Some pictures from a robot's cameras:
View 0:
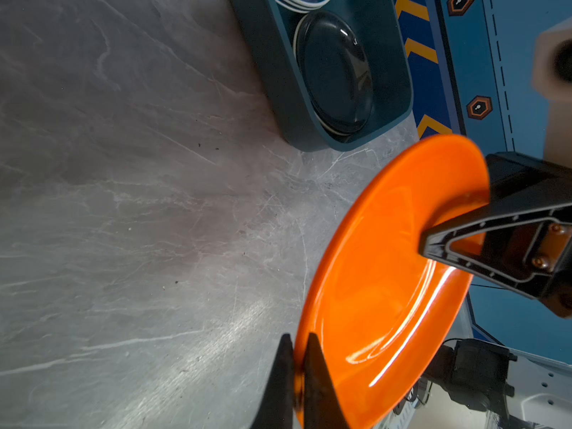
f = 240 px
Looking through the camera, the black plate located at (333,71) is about 33.4cm away.
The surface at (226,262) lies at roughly 24.4cm from the camera.
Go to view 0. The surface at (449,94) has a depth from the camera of 51.4cm.
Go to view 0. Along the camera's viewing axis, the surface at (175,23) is 22.6cm out.
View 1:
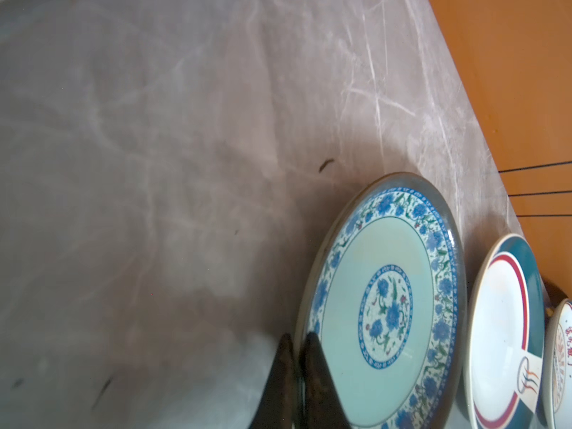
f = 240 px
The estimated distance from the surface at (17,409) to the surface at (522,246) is 34.3cm.
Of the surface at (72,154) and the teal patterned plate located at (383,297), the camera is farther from the teal patterned plate located at (383,297).
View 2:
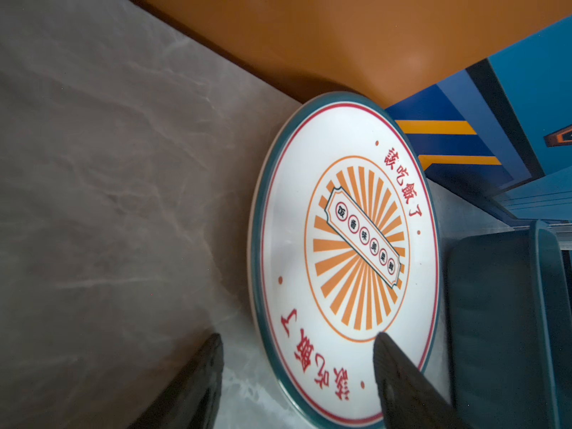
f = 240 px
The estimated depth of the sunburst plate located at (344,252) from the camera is 14.4cm.
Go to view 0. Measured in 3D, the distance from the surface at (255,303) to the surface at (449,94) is 58.4cm.
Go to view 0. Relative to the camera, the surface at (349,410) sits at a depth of 12.9cm.
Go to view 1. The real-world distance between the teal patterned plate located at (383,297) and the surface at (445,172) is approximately 11.7cm.
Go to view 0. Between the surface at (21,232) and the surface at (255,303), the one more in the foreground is the surface at (21,232).
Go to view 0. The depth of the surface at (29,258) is 16.5cm.
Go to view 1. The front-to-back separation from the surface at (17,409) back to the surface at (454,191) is 12.3cm.
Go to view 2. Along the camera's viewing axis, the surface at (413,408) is 6.6cm out.
